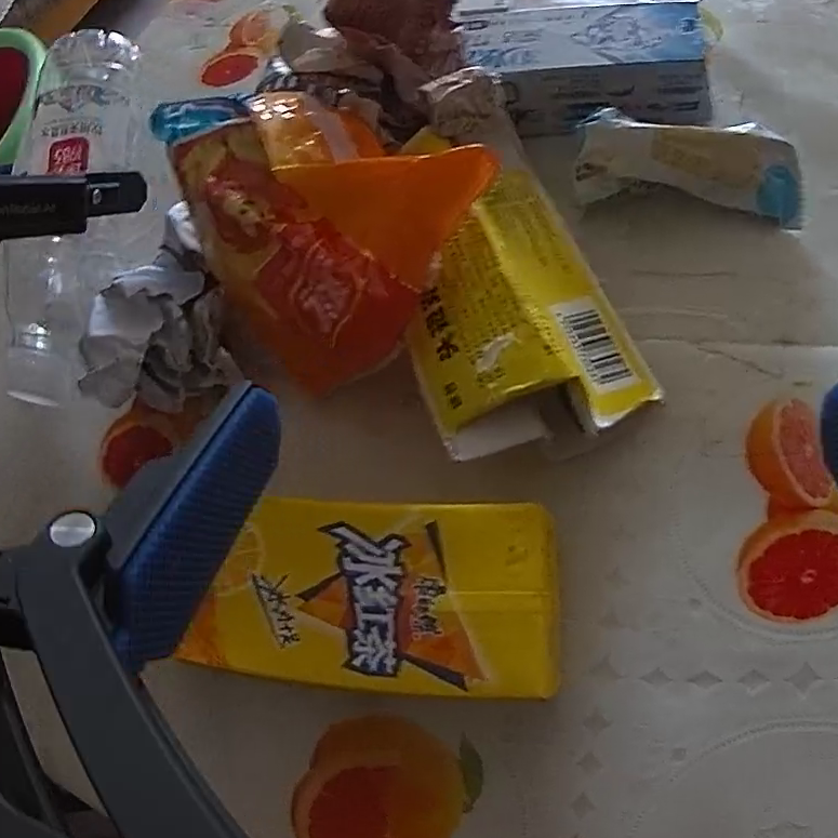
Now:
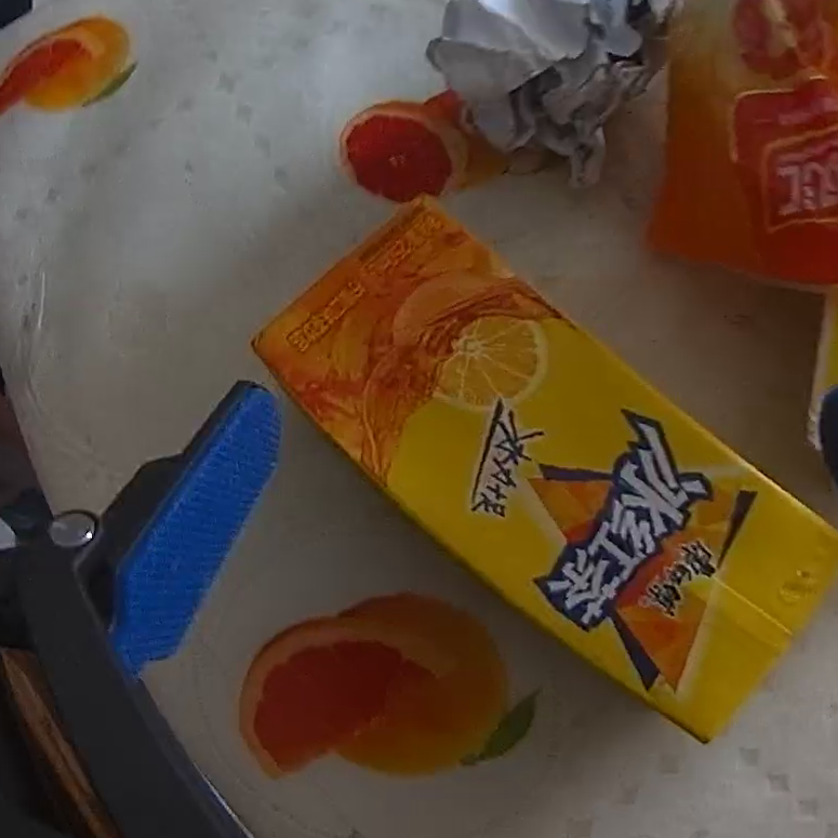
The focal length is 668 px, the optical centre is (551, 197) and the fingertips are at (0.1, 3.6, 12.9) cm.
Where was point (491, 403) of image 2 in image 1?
[248, 579]
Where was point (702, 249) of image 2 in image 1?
[324, 382]
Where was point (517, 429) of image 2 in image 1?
[271, 583]
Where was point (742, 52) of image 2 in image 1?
[235, 248]
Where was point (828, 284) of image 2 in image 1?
[393, 350]
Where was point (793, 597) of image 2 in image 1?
[518, 568]
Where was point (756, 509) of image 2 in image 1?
[444, 531]
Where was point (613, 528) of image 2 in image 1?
[363, 603]
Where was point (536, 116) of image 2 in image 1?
[178, 377]
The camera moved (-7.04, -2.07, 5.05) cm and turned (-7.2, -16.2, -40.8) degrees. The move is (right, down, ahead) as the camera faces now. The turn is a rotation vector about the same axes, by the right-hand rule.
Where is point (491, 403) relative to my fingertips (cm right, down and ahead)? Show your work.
In image 1: (248, 579)
Lens distortion: too large to triangulate
Estimated depth ≈ 13.1 cm
Right of the camera ≈ -1.2 cm
Down from the camera ≈ 4.2 cm
Offset = (right, down, depth) - fingertips = (-1.2, 4.2, 13.1) - (0.1, 3.6, 12.9) = (-1.3, 0.6, 0.2) cm
Between the fingers? yes
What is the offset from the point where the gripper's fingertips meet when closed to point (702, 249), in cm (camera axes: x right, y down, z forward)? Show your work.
In image 1: (324, 382)
Lens distortion: too large to triangulate
Estimated depth ≈ 17.1 cm
Right of the camera = (x - centre x) · depth / focal length = (702 - 551) · 17.1 / 668 = 3.9 cm
Down from the camera = (y - centre y) · depth / focal length = (249 - 197) · 17.1 / 668 = 1.3 cm
Offset = (right, down, depth) - fingertips = (3.9, 1.3, 17.1) - (0.1, 3.6, 12.9) = (3.8, -2.3, 4.2) cm
Between the fingers? no
